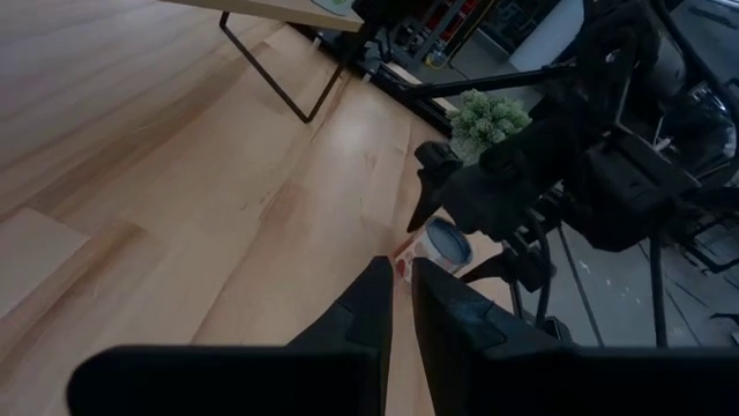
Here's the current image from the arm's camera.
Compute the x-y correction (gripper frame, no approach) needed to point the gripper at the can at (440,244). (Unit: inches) 2.4 in to the right, then 4.4 in down
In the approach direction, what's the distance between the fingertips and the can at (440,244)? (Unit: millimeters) about 263 mm
